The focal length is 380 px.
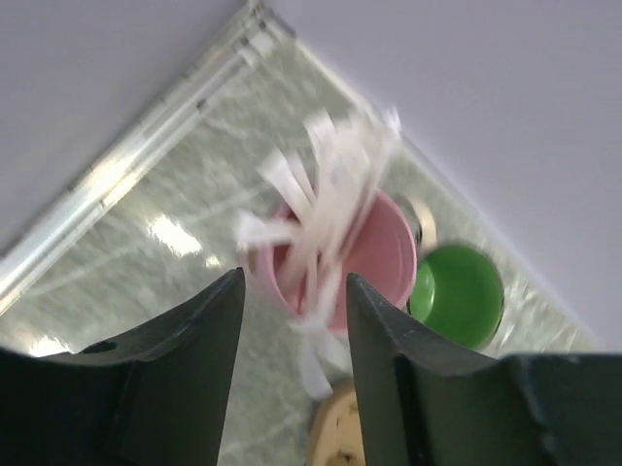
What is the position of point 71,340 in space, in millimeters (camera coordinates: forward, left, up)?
(337, 214, -94)

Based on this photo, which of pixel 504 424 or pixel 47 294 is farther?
pixel 47 294

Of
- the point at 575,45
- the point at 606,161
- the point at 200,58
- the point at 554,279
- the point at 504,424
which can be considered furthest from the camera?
the point at 554,279

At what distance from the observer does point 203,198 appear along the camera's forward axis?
37.9 cm

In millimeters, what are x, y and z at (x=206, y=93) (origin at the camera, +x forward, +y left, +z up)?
(393, 107, 147)

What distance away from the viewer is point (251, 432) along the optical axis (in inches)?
14.85

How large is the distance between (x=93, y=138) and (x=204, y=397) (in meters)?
0.312

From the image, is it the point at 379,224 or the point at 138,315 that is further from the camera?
the point at 138,315

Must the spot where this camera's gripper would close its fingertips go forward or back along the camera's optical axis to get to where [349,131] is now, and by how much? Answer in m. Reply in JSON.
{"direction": "forward", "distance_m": 0.050}

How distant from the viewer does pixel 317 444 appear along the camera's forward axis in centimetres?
33.6

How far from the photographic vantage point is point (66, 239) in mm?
343

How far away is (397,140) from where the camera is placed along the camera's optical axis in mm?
198

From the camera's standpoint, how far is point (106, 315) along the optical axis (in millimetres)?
347

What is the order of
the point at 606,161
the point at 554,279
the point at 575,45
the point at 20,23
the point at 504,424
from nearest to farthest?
the point at 504,424 → the point at 20,23 → the point at 575,45 → the point at 606,161 → the point at 554,279

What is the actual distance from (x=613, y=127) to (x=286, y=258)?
0.855 ft

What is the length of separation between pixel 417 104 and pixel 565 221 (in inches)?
7.59

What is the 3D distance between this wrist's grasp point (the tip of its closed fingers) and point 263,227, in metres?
0.051

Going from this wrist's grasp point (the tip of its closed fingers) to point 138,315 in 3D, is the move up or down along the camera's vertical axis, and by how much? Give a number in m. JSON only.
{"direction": "down", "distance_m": 0.057}

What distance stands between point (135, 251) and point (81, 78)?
0.159 m

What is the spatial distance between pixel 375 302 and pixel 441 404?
0.199 feet

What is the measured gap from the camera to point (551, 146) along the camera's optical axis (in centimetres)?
32.6

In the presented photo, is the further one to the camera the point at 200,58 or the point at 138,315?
the point at 200,58

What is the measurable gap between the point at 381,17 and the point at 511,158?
0.181 meters

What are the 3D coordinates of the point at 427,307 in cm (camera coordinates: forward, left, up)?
(37.6, -11.6, -7.1)

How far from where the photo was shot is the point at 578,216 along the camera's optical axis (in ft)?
1.203

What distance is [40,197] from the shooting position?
12.78 inches

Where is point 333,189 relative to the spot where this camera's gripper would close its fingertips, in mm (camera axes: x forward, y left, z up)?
(64, -19, 43)
